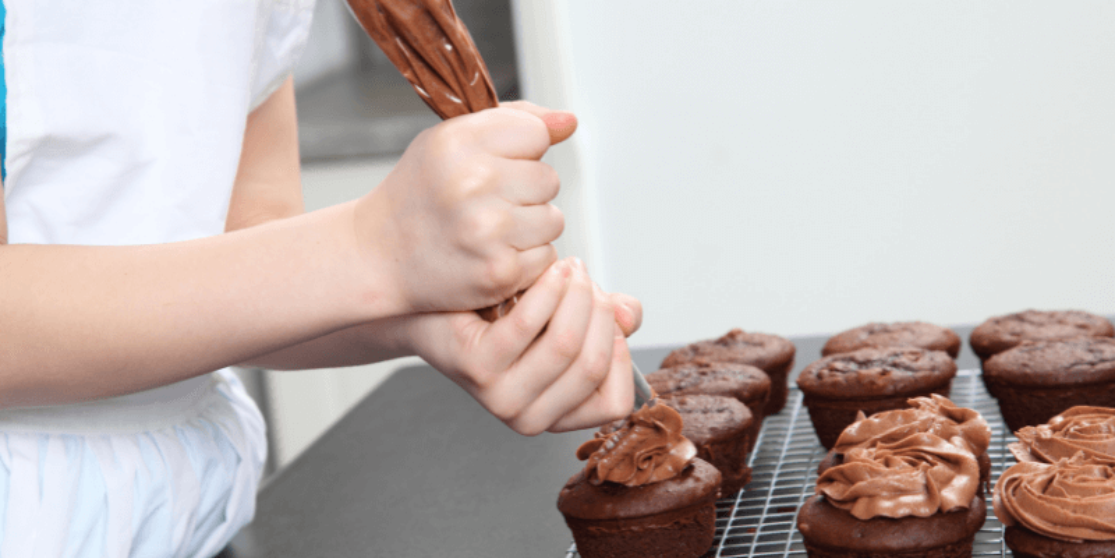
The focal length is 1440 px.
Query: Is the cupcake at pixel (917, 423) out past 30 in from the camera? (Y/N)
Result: N
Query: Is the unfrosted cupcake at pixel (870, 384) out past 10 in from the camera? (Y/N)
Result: Y
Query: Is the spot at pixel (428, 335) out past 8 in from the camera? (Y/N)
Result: Y
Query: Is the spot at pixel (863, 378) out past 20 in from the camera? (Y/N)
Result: Y
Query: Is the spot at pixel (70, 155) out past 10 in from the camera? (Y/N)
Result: Y
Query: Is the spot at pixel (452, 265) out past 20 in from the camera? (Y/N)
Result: N
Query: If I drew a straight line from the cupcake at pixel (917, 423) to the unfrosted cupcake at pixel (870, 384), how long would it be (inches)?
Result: 4.0 in
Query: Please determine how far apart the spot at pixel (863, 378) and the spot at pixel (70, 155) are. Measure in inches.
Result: 14.8 in
